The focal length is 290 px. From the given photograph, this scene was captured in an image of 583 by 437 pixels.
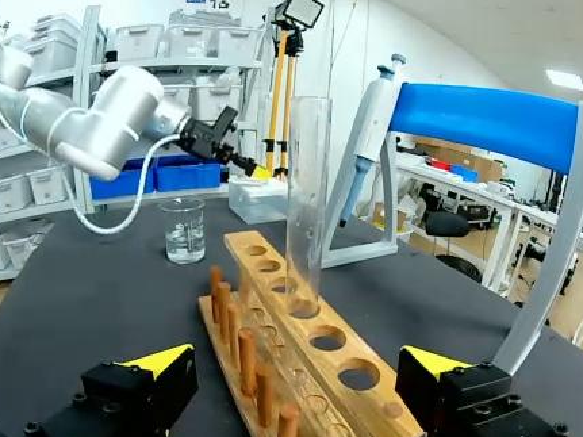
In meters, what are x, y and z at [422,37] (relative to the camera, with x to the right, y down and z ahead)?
(1.620, -2.370, 2.821)

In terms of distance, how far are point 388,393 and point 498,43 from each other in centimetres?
445.5

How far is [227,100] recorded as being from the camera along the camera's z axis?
5.343ft

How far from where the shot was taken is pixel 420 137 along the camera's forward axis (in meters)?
3.076

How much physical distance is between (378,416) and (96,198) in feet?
6.020

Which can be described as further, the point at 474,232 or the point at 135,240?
the point at 474,232

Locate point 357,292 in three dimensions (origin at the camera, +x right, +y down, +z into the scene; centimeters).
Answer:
(8.5, 9.4, 34.9)

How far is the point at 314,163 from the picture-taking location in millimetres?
148

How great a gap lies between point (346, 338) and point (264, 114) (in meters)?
1.818

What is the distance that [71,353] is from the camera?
0.197 metres

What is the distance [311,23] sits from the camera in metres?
1.545

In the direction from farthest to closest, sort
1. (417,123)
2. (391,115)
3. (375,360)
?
(391,115), (417,123), (375,360)

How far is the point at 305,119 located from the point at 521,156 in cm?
19.6

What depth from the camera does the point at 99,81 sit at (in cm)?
151.5

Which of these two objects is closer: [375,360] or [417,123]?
[375,360]

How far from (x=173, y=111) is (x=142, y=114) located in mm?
99

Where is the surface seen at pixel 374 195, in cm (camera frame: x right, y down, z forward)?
(82.5, -24.2, 278.8)

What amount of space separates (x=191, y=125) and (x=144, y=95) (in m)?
0.133

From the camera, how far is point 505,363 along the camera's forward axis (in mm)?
161

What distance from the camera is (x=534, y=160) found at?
172 millimetres

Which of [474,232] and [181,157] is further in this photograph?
[474,232]

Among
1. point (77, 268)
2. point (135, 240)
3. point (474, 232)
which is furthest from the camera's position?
point (474, 232)

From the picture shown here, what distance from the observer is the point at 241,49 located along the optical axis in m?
1.603
